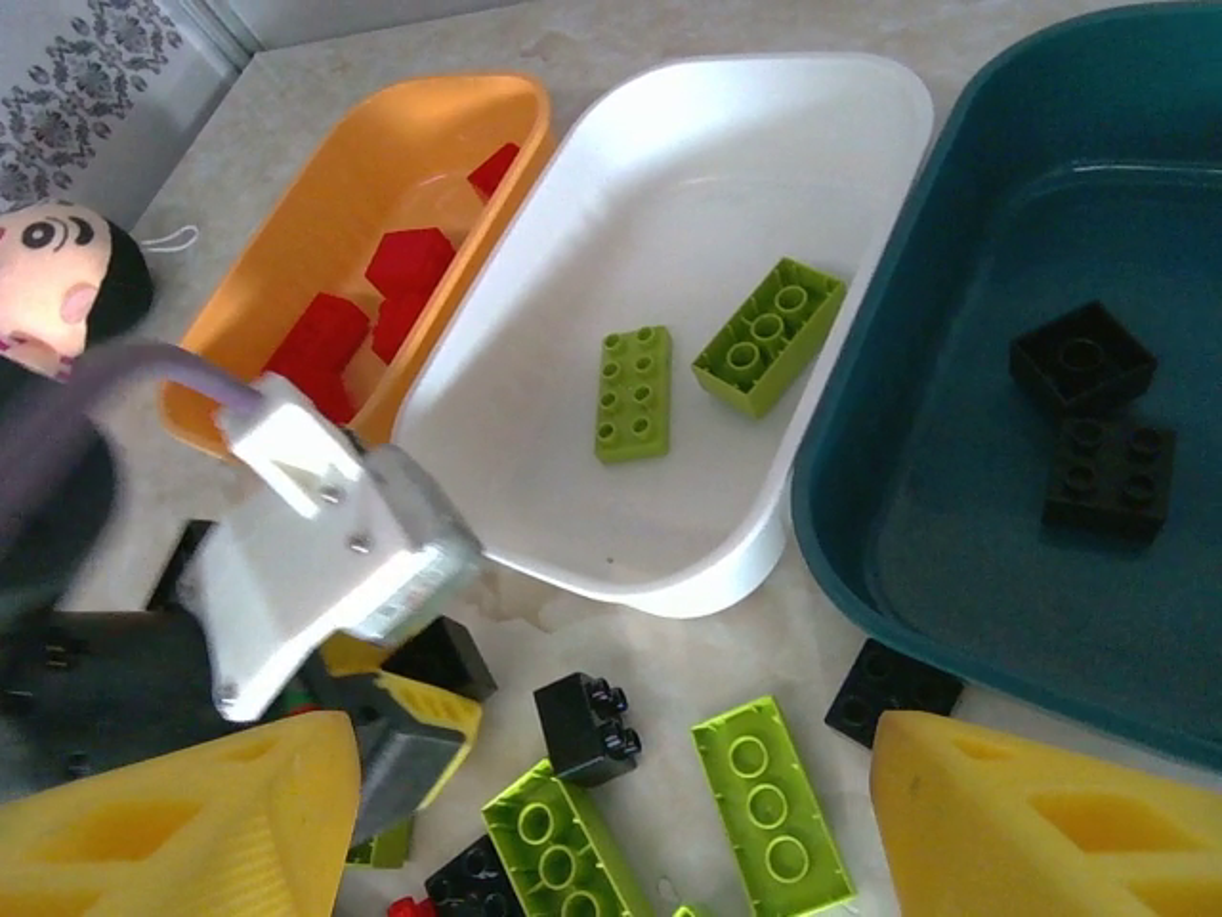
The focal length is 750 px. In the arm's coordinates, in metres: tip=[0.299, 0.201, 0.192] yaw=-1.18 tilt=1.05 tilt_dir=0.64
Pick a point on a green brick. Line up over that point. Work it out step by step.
Green brick: pixel (787, 854)
Where the gripper would land: (830, 847)
Offset right in the picture ≈ -0.012 m
Offset up in the picture ≈ -0.001 m
Picture right, in the arm's axes = (cos(yaw), sin(yaw)) = (cos(-1.18), sin(-1.18)) = (0.381, -0.925)
Picture up, in the arm's axes = (-sin(yaw), cos(yaw)) = (0.925, 0.381)
Move = offset right × picture right + offset up × picture up = -0.012 × (0.381, -0.925) + (-0.001) × (0.925, 0.381) = (-0.005, 0.011) m
Target = tip + move = (0.299, 0.201) + (-0.005, 0.011) = (0.294, 0.212) m
Distance to move = √((-0.005)² + 0.011²) = 0.012 m
Already lined up (within 0.02 m)? 0.012 < 0.02, so yes
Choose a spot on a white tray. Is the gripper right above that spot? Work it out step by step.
White tray: pixel (718, 167)
Where the gripper would land: (830, 847)
Offset right in the picture ≈ -0.007 m
Offset up in the picture ≈ 0.307 m
Picture right, in the arm's axes = (cos(yaw), sin(yaw)) = (cos(-1.18), sin(-1.18)) = (0.381, -0.925)
Picture up, in the arm's axes = (-sin(yaw), cos(yaw)) = (0.925, 0.381)
Move = offset right × picture right + offset up × picture up = -0.007 × (0.381, -0.925) + 0.307 × (0.925, 0.381) = (0.281, 0.123) m
Target = tip + move = (0.299, 0.201) + (0.281, 0.123) = (0.580, 0.324) m
Distance to move = √(0.281² + 0.123²) = 0.307 m
Lined up (within 0.02 m)? 0.307 ≥ 0.02, so no
